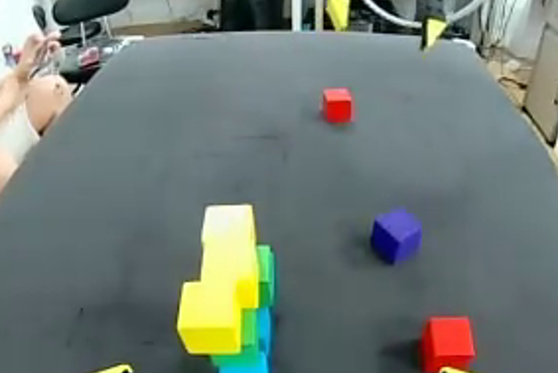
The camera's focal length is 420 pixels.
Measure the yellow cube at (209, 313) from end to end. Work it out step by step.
Real size: about 4.1 cm
Edge pixels: (209, 281), (209, 354)
Size in the image = 354 - 281 = 73 px
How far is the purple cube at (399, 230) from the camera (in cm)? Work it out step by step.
Real size: about 4.4 cm
Edge pixels: (377, 253), (413, 217)
Size in the image = sqrt((413 - 377)^2 + (253 - 217)^2) = 51 px
Distance = focal length * real size / size in the image = 420 * 4.4 / 51 = 36.2 cm
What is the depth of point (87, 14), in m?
1.352
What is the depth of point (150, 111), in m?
0.540
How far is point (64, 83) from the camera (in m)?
1.173
